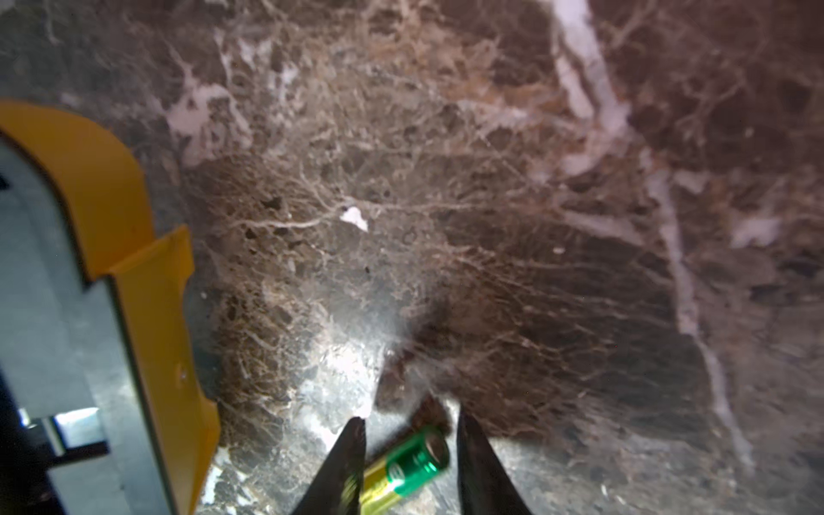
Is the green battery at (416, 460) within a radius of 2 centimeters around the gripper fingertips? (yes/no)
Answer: Yes.
